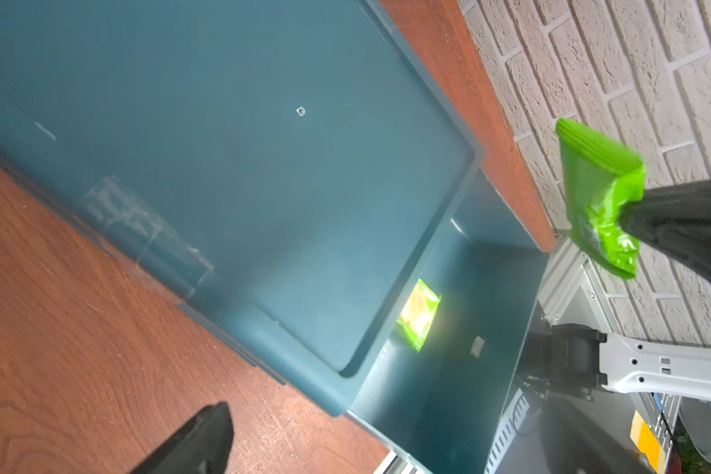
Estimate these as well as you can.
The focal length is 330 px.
(1) The drawer at 467,396 — depth?
Solution: Roughly 24.3 cm
(2) Give me the range from the camera to the held packet at 596,194.
Solution: Roughly 15.6 cm
(3) What's the end-to-end length of the held packet at 596,194?
Solution: Roughly 7.0 cm
